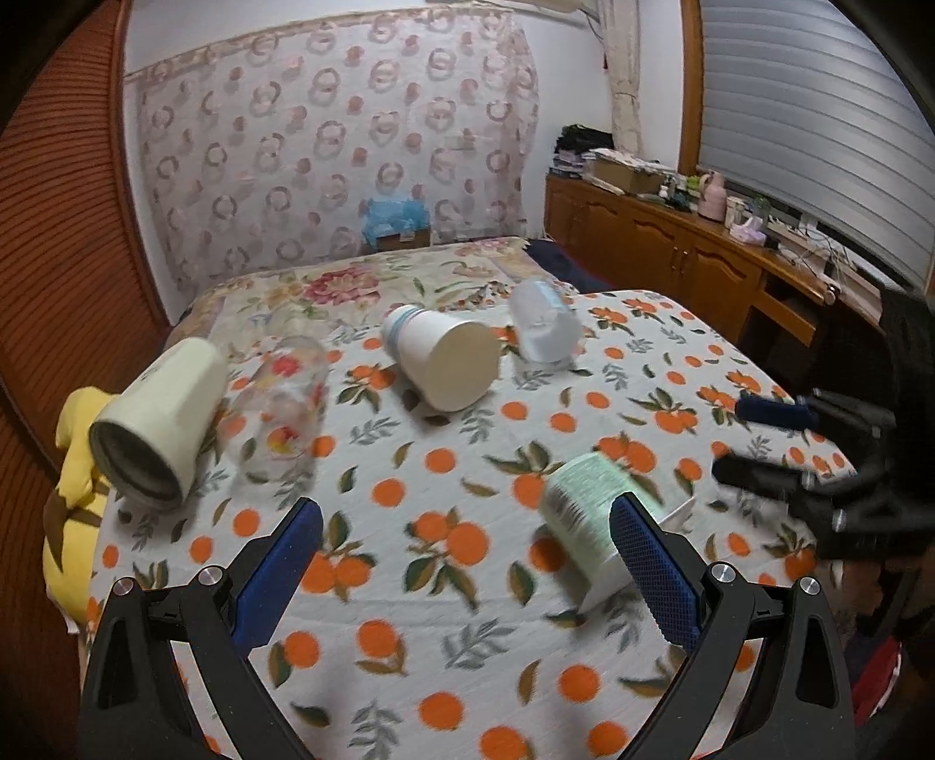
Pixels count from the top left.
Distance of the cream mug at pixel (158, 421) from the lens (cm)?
It's roughly 16.7 cm from the lens.
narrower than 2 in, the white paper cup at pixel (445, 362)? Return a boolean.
false
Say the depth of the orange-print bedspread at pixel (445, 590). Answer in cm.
Approximately 17.2 cm.
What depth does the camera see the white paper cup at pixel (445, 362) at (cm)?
Its depth is about 24.5 cm.
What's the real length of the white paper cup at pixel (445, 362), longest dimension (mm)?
close to 93 mm
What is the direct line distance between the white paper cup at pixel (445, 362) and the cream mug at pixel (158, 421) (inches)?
Looks like 8.0 in.
